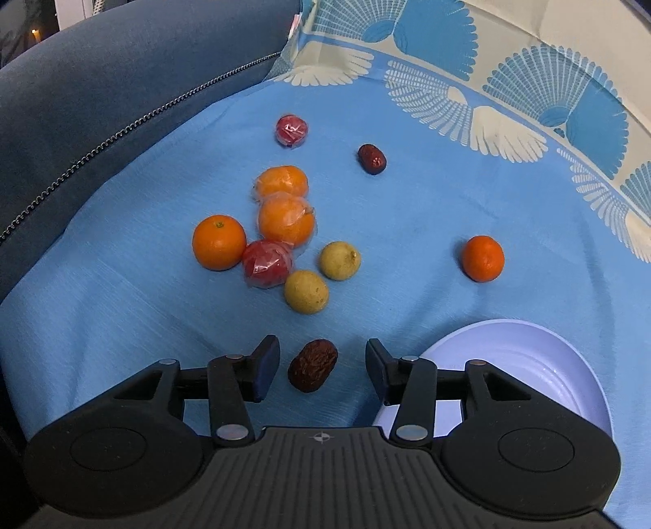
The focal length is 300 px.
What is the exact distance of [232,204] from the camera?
0.780 feet

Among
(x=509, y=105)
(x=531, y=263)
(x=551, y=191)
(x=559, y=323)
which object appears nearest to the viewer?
(x=559, y=323)

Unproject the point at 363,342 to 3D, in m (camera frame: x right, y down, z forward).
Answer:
(0.024, 0.043, 0.185)

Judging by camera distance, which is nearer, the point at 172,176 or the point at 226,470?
the point at 226,470

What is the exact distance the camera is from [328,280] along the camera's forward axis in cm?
20.8

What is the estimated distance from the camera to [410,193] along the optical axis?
26.4 cm

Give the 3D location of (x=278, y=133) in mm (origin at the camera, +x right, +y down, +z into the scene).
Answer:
(-46, -139, 278)

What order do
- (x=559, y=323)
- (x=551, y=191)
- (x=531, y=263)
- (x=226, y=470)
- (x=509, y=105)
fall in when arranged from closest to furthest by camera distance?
(x=226, y=470) < (x=559, y=323) < (x=531, y=263) < (x=551, y=191) < (x=509, y=105)

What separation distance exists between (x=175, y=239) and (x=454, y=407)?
222 millimetres

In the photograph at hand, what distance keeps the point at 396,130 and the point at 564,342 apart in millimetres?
284

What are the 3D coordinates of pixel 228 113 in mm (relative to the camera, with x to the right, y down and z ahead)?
(-112, -188, 310)

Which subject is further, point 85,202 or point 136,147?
point 136,147

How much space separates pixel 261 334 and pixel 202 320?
0.130 ft

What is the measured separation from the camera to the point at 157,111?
257 mm

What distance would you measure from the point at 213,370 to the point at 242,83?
0.410 metres

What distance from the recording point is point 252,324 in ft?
0.607

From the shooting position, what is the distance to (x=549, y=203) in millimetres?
280

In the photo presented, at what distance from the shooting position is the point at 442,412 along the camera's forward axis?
0.144 meters

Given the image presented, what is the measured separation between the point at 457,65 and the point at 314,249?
0.391m

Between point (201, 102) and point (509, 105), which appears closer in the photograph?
point (201, 102)

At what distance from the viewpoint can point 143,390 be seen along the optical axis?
0.073 meters

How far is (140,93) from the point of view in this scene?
0.742 ft

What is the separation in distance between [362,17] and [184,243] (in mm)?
435
